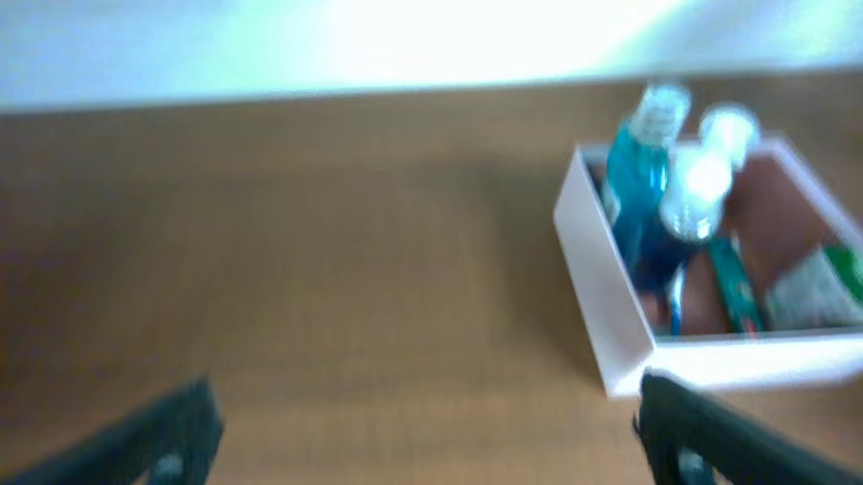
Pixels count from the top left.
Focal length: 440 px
- Please estimate the fingertips' distance from the blue mouthwash bottle at (x=637, y=169).
- 0.291 m
